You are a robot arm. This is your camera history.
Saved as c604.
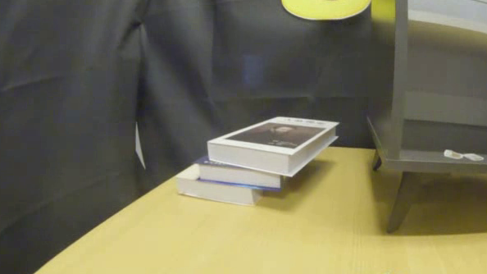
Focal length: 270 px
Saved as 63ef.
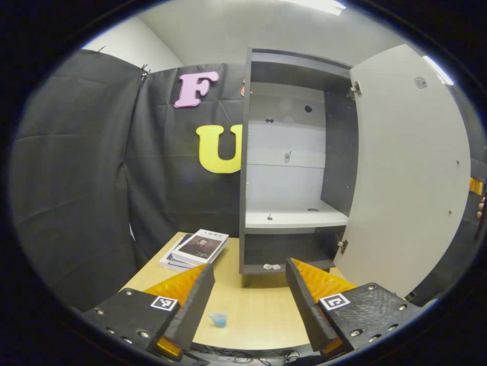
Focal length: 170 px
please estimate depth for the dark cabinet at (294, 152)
The camera is 71.1cm from the dark cabinet at (294, 152).
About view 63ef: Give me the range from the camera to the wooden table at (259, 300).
It's about 45.7cm away.
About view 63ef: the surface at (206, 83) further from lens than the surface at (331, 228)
yep
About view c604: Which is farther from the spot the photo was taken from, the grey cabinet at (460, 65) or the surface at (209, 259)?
The grey cabinet at (460, 65), I'd say.
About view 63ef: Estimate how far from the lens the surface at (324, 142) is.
About 70.0cm from the camera.
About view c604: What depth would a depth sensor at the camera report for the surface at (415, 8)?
Estimated at 44.0cm.
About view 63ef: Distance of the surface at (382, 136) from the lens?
I'd estimate 31.0cm.
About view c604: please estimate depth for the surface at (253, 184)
It's about 44.7cm away.
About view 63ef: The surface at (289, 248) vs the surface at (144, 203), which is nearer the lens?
The surface at (289, 248) is closer.
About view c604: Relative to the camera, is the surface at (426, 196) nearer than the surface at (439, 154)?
nope
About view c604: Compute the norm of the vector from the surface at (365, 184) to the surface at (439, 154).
Around 23.5cm, point to point.
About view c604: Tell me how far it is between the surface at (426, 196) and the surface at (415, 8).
48.7cm or so.
